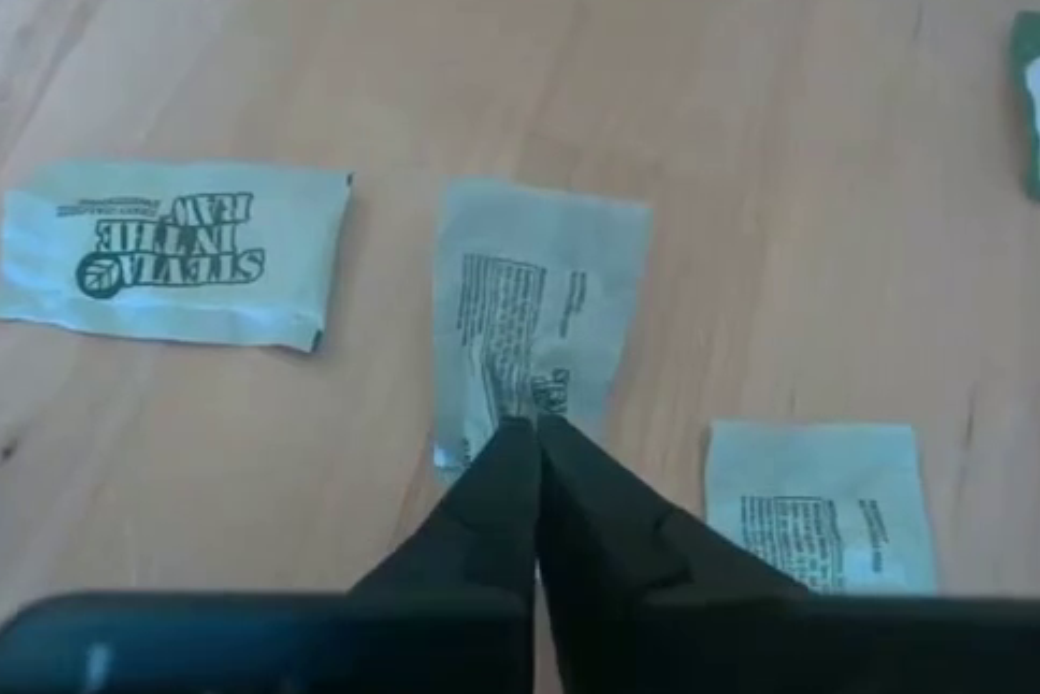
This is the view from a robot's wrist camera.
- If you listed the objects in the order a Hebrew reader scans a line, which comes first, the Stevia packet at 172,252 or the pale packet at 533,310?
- The pale packet
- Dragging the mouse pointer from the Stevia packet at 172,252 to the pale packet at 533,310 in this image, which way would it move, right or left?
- Right
